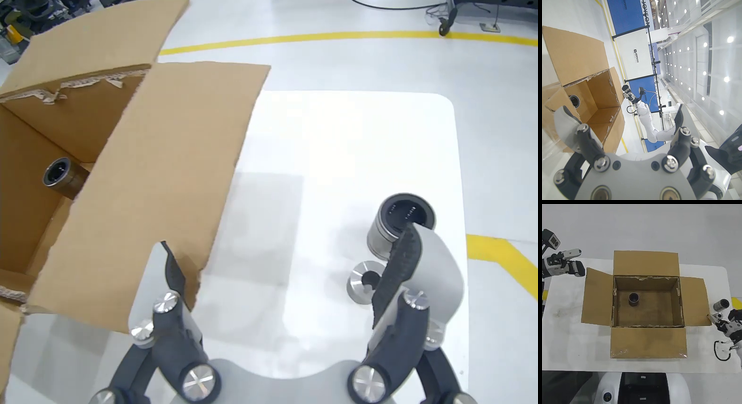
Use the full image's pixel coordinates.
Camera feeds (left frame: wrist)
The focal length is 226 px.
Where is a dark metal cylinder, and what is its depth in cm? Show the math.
Location: (58, 174)
Endpoints: (56, 191), (73, 161)
Apparent size = √((73 − 56)² + (191 − 161)²) = 34 px
True size ≈ 4.8 cm
Depth = focal length × true size / apparent size = 226 × 4.8 / 34 = 31.9 cm
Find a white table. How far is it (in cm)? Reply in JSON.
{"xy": [353, 144], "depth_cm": 33.1}
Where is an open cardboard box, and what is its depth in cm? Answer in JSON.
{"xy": [156, 168], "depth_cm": 15.2}
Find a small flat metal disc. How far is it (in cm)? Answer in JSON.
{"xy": [362, 281], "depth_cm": 21.4}
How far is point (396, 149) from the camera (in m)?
0.315
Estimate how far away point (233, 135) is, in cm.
15.0
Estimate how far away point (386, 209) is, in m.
0.213
